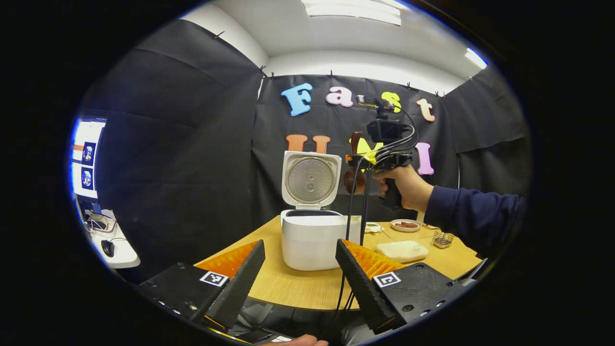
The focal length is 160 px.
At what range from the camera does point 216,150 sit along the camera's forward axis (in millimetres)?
761

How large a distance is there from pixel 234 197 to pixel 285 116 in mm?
741

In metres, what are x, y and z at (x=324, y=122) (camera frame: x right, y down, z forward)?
(0.124, -0.430, 1.032)

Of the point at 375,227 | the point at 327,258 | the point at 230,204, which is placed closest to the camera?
the point at 327,258

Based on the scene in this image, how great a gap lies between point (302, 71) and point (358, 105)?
65.1cm

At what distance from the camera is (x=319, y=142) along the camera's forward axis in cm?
102.5

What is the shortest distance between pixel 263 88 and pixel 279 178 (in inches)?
33.98

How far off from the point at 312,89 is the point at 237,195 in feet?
3.447

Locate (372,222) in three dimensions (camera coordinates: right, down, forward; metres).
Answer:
(0.394, 0.322, 0.821)

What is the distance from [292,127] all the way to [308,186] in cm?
64.8

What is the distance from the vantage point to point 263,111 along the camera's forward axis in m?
1.046

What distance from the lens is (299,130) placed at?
104.5 cm

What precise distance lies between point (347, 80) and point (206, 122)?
1098 millimetres

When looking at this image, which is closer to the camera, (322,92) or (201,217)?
(201,217)

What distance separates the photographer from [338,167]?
58.0cm

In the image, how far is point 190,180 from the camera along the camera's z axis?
24.38 inches

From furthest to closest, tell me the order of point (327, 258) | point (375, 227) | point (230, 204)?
point (230, 204)
point (375, 227)
point (327, 258)

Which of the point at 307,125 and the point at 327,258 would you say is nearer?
the point at 327,258

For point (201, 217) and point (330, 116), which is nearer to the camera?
point (201, 217)

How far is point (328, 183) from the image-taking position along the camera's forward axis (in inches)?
23.63

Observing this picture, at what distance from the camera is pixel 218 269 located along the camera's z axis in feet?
0.242

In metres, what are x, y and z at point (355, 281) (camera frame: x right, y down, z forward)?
(0.035, 0.086, 0.080)

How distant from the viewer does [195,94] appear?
0.535m
